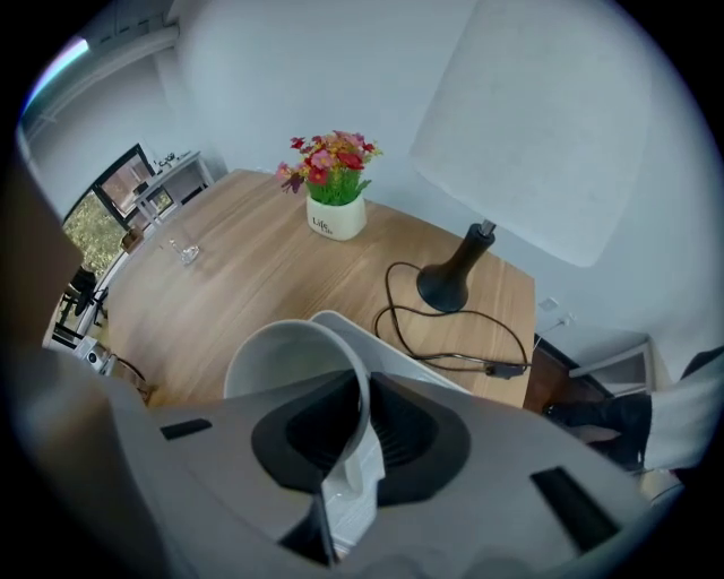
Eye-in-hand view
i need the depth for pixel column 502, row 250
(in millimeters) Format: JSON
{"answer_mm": 324}
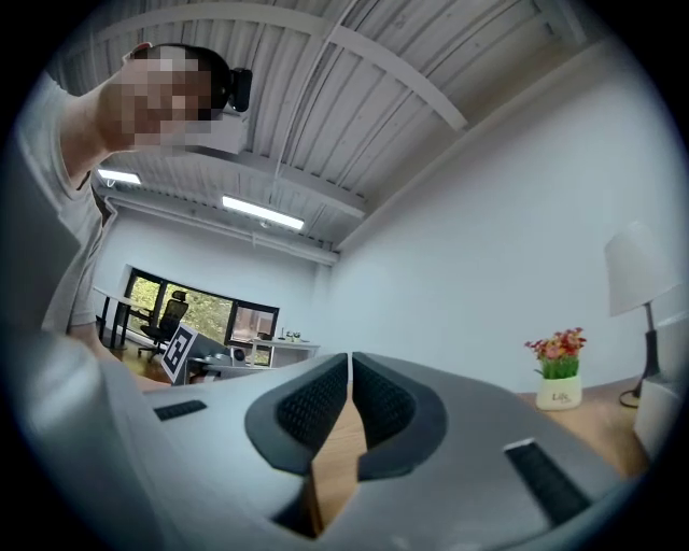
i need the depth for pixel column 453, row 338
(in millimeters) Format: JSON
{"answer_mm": 960}
